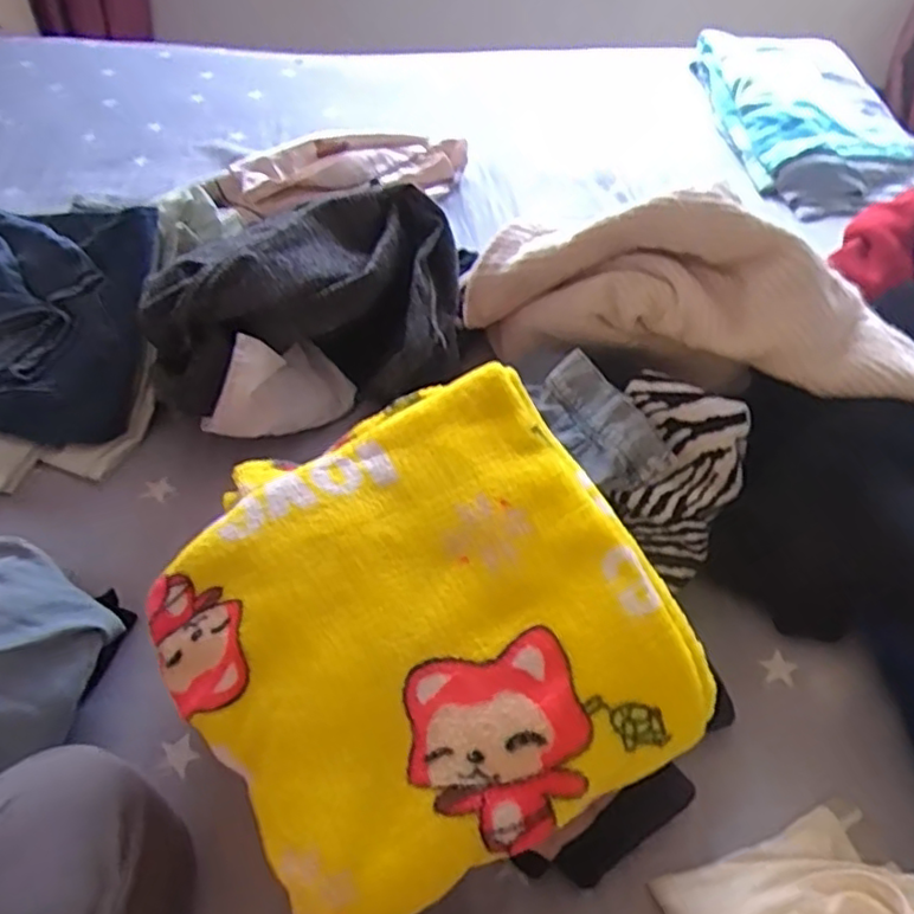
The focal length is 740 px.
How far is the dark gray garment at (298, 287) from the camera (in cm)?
76.6
